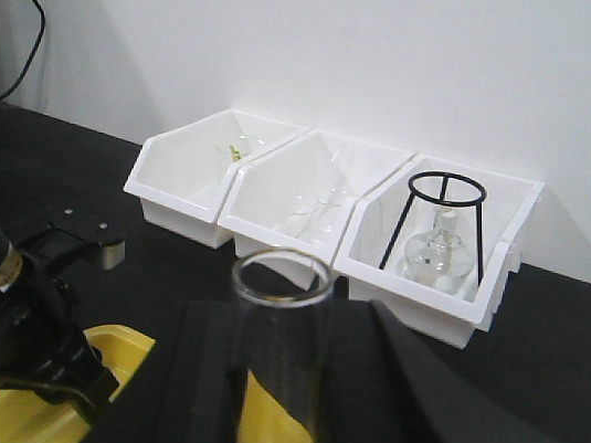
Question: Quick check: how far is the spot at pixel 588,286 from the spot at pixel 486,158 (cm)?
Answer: about 19.3 cm

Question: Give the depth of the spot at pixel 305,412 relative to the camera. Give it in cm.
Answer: about 9.5 cm

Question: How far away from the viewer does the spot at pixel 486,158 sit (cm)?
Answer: about 69.2 cm

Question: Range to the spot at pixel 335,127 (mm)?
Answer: about 788 mm

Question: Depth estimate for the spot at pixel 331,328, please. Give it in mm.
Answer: about 101 mm

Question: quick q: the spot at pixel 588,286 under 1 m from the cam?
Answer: yes

